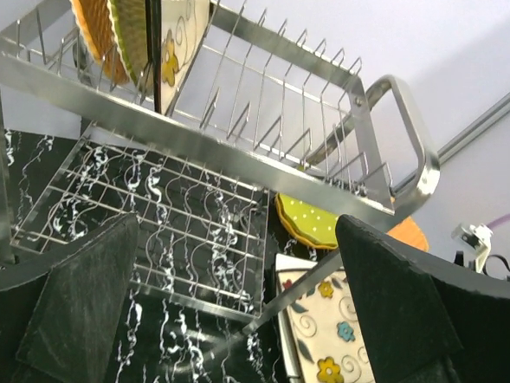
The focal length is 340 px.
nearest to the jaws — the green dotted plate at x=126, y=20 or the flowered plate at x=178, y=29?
the green dotted plate

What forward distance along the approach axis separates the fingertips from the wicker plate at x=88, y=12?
approximately 7.1 inches

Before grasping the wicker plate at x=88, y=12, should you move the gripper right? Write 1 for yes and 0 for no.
0

